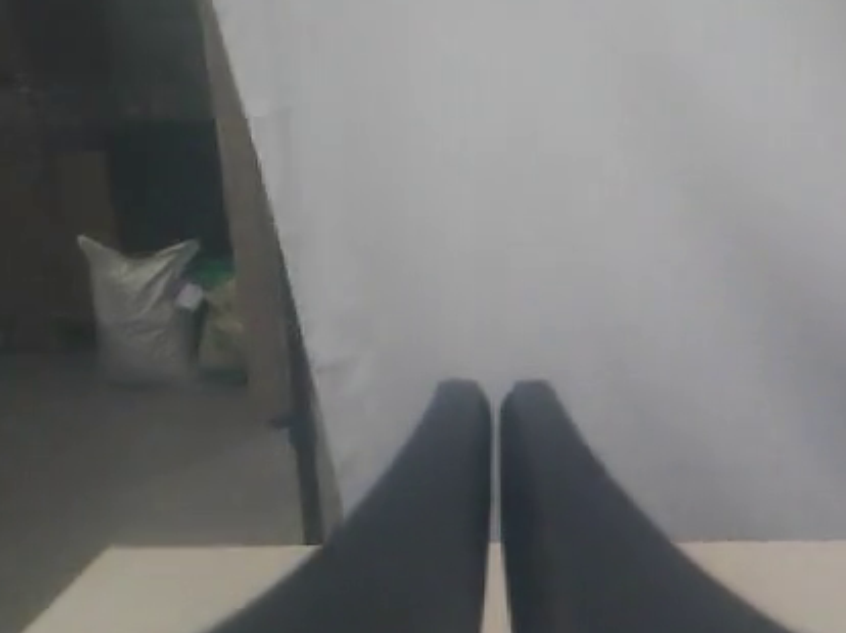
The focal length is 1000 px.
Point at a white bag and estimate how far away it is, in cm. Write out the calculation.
Pixel: (146, 329)
Edges: (132, 383), (137, 258)
Size in pixels = sqrt((137 - 132)**2 + (383 - 258)**2) = 125 px
True size ~ 41.1 cm
Distance from the camera = focal length * true size / size in pixels = 1000 * 41.1 / 125 = 328.8 cm
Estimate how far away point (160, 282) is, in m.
3.258
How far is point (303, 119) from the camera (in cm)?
101.6
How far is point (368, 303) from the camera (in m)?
1.038
